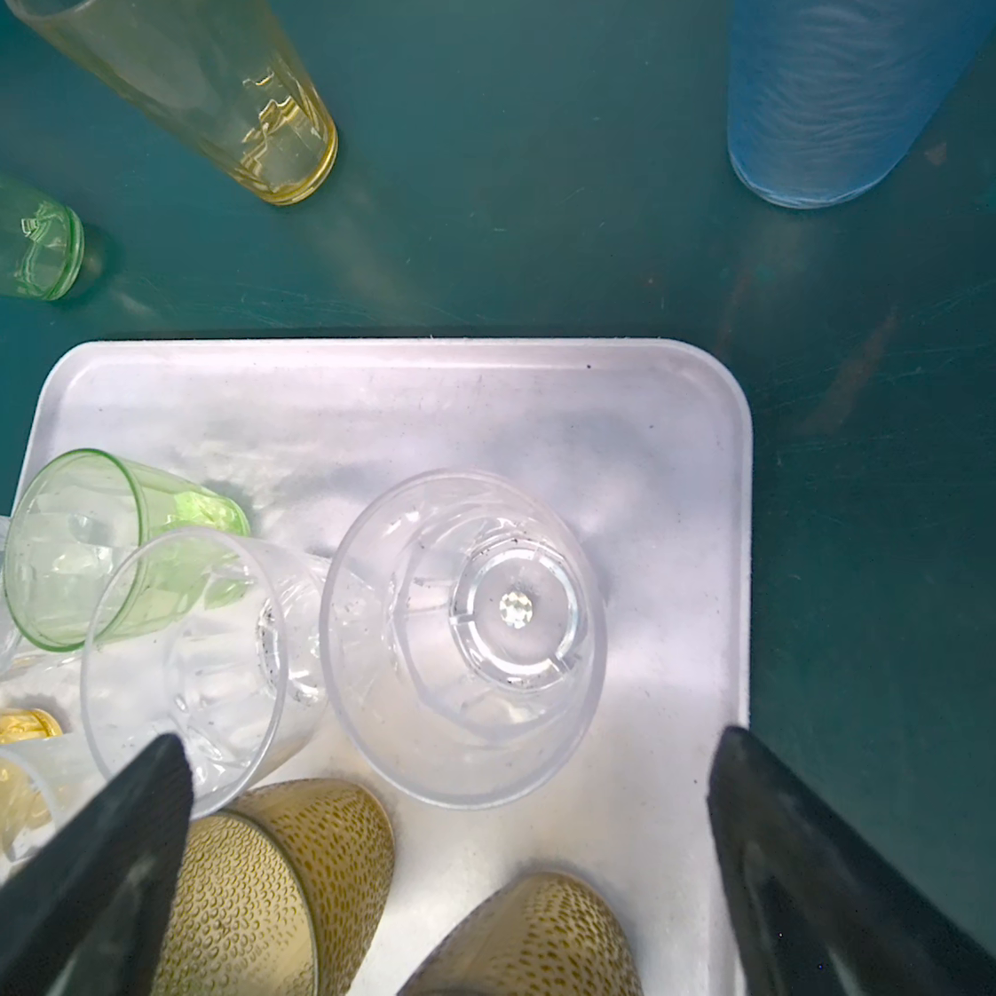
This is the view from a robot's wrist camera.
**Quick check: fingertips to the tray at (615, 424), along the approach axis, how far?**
0.165 metres

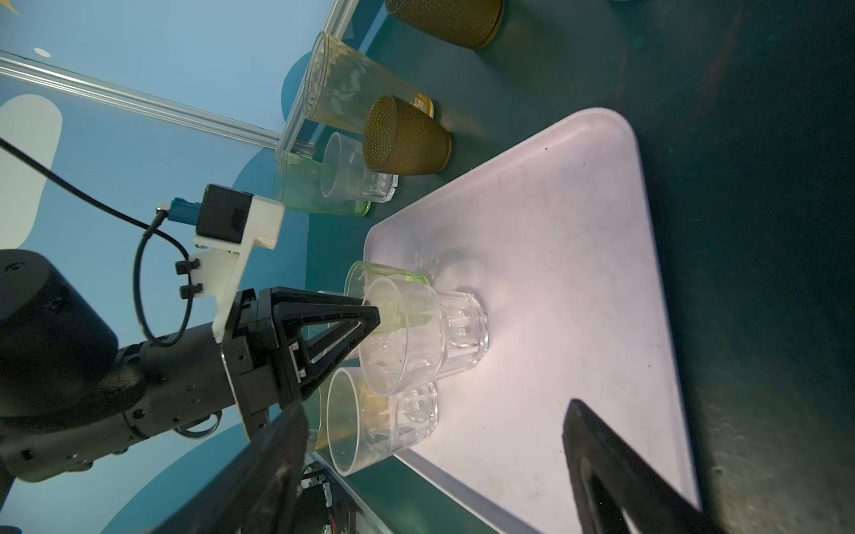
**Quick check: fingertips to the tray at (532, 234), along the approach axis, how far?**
0.155 metres

